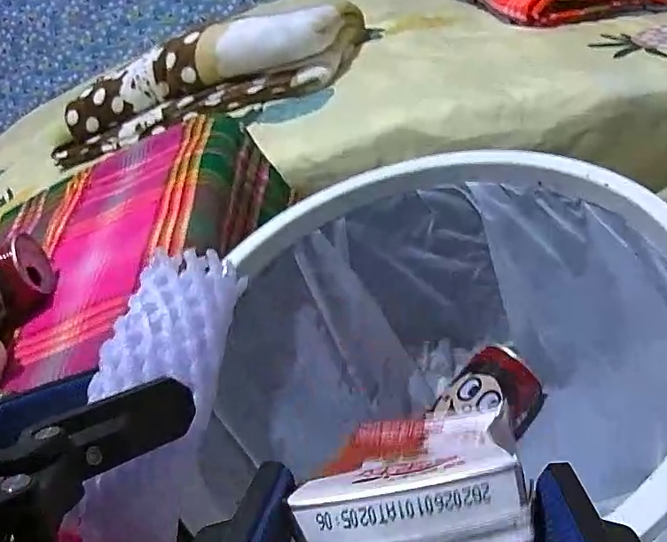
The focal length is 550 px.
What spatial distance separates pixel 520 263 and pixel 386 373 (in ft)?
0.364

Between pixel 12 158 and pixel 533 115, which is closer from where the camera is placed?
pixel 533 115

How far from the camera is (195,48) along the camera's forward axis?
738mm

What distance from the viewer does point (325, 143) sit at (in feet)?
1.857

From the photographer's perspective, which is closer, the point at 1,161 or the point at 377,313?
the point at 377,313

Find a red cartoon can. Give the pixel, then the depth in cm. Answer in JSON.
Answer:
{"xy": [495, 388], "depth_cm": 30.7}

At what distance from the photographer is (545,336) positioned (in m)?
0.306

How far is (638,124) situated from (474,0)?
1.680ft

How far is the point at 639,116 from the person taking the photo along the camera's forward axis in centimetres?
50.1

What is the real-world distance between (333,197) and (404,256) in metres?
0.059

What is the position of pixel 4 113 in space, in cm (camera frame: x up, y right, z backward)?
(50.7, -101.7, -141.7)

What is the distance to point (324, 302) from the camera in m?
0.316

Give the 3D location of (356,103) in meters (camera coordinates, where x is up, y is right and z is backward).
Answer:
(0.198, 0.023, -0.625)

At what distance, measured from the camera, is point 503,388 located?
0.308 m

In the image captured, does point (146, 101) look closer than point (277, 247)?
No

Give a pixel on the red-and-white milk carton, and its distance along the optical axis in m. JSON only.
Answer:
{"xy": [424, 525], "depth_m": 0.097}

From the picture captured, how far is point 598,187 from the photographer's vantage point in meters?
0.240

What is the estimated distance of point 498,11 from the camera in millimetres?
741

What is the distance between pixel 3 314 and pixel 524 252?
1.102 ft
